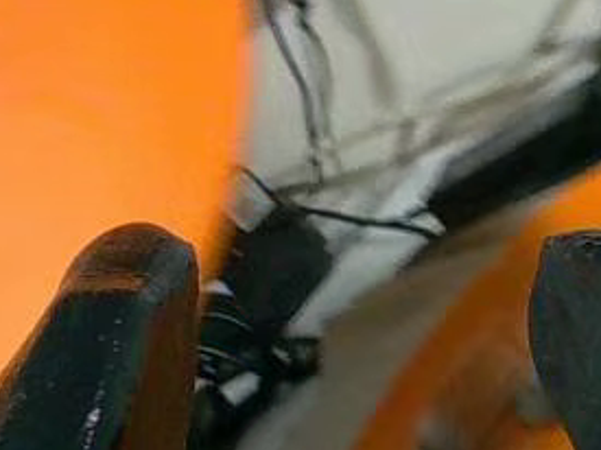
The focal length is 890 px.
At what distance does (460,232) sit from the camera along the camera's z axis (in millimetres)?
492

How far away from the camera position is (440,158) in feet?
1.93

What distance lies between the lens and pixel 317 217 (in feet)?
2.17

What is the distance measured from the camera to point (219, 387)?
1.785 ft

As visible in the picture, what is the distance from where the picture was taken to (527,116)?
0.51 metres

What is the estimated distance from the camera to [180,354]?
8.5 cm

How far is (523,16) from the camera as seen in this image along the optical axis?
0.51 meters

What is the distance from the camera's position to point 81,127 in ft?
0.79

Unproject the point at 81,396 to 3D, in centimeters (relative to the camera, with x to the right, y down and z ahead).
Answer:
(-1.6, 1.3, 6.6)

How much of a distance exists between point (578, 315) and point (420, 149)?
1.686 feet

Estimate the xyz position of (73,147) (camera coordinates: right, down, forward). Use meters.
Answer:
(-0.062, -0.021, 0.239)

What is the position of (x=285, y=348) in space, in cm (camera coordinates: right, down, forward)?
(-0.9, 7.5, 54.0)

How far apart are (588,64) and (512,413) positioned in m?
0.27

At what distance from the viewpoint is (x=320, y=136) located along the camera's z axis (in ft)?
2.13
